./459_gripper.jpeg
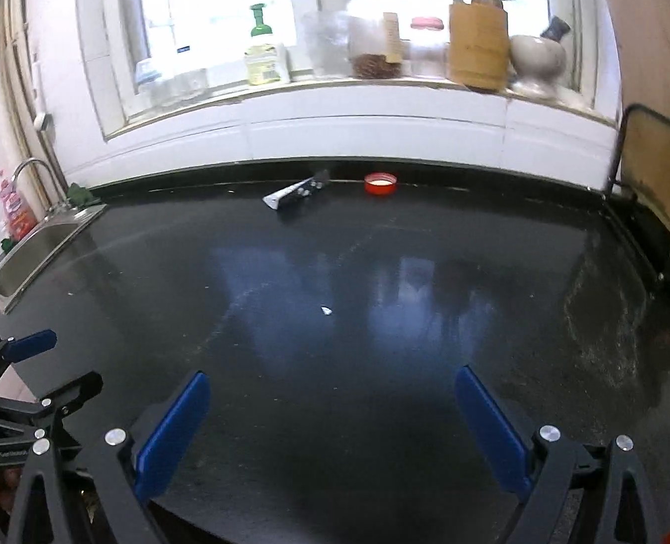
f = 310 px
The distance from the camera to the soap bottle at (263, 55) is 17.0 inches.
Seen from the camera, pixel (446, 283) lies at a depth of 12.0 inches.
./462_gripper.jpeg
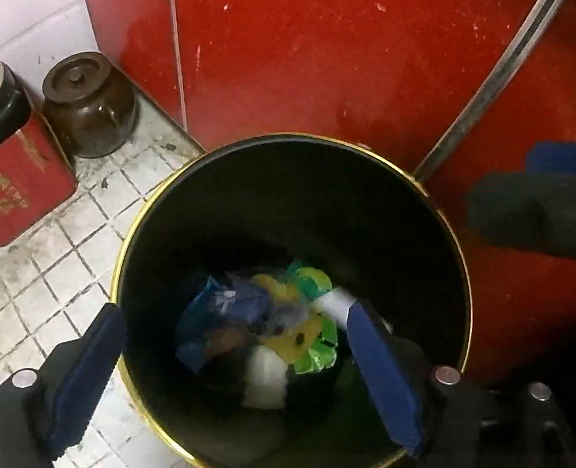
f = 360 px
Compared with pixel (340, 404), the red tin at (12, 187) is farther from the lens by 8.6 inches.
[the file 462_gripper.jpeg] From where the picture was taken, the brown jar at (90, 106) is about 23.9 inches away.
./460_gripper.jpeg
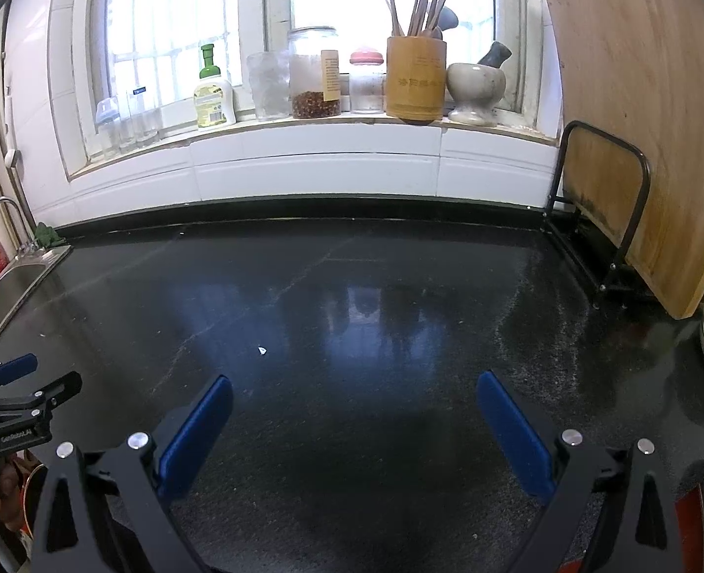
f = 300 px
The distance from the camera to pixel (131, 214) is 21.3 inches.
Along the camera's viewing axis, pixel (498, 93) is 14.5 inches out.
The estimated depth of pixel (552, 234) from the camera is 18.0 inches.
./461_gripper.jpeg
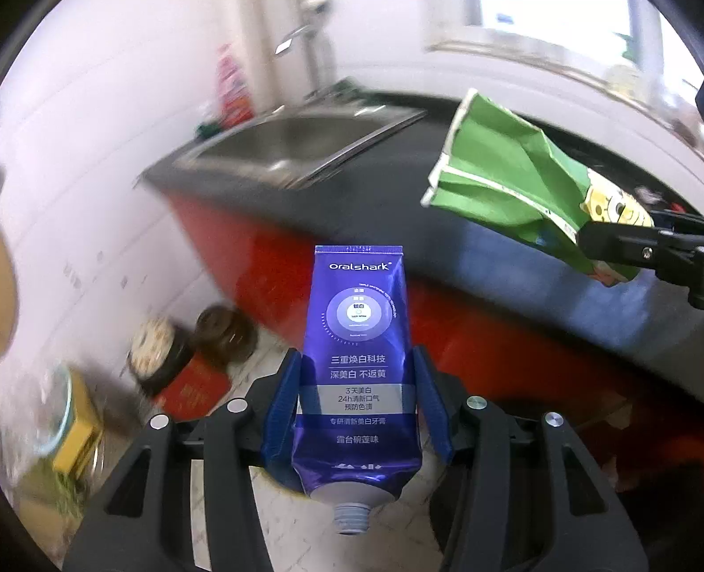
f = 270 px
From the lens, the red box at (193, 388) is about 29.7 inches away.
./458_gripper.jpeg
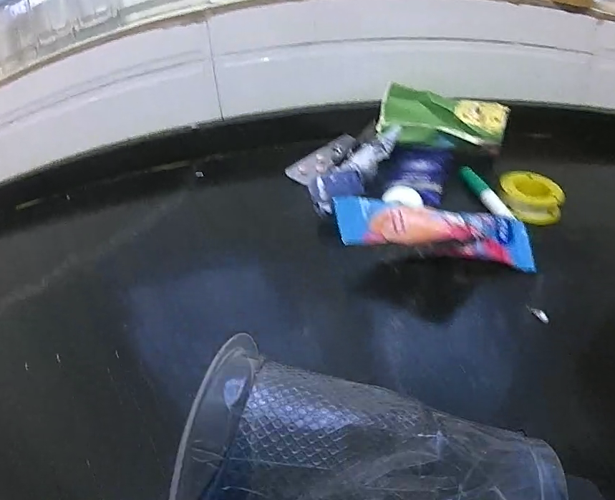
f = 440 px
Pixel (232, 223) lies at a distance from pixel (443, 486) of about 12.6 inches.
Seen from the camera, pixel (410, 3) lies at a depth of 16.2 inches.
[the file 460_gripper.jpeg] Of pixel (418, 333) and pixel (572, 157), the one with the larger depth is pixel (572, 157).
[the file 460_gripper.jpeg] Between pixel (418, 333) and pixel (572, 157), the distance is 15.8 inches.
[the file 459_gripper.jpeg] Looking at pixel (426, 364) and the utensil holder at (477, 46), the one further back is the utensil holder at (477, 46).
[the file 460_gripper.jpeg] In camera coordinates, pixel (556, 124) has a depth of 15.2 inches.
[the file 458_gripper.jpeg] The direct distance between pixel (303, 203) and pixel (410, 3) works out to 9.9 inches.
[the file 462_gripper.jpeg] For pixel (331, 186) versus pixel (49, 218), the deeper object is pixel (49, 218).
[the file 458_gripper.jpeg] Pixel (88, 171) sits 19.4 inches from the camera.
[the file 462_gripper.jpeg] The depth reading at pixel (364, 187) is 11.0 inches.
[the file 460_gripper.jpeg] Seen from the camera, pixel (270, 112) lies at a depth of 18.0 inches.
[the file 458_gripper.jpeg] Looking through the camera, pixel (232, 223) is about 14.7 inches away.
